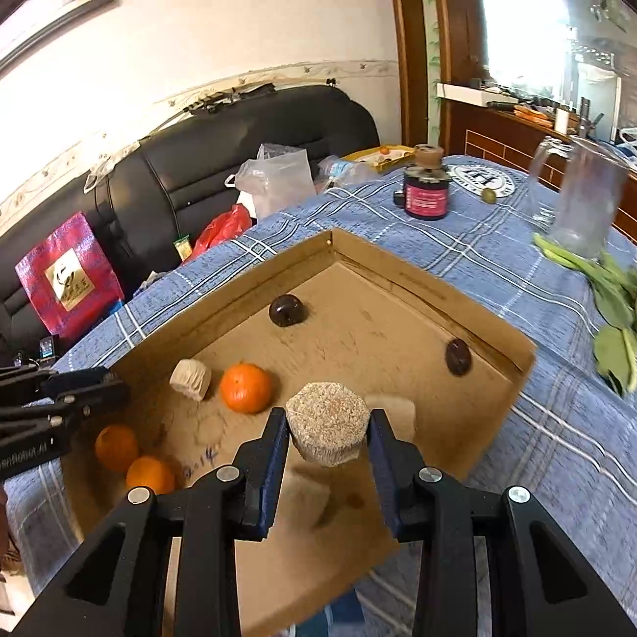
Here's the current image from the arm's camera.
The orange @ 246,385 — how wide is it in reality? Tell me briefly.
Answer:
About 3.4 cm, judging by the image.
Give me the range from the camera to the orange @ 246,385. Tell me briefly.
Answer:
Close to 17.7 cm.
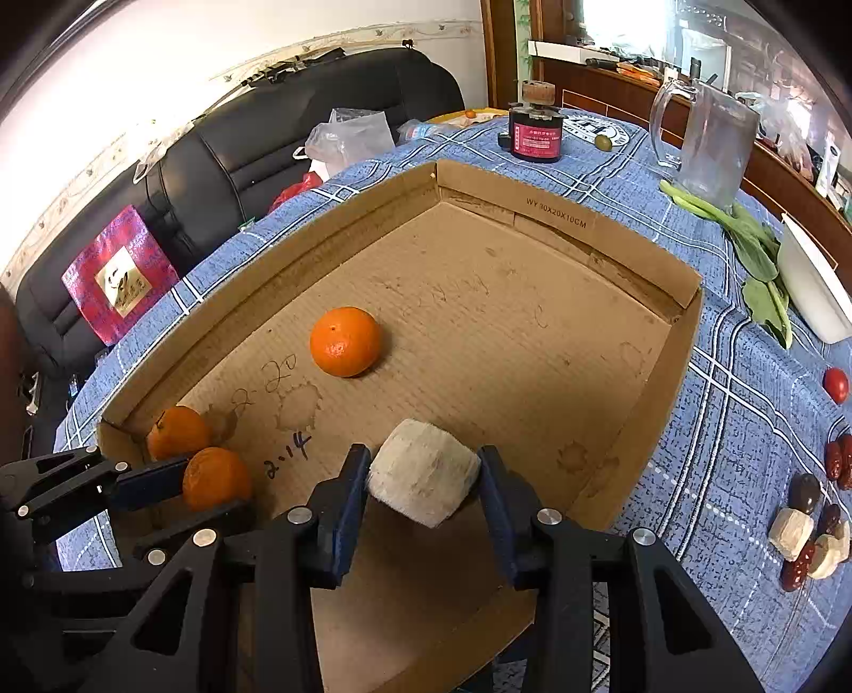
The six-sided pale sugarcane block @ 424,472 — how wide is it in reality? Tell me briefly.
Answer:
About 3.2 cm, judging by the image.
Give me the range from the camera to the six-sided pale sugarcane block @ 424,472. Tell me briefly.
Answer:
Close to 9.7 cm.
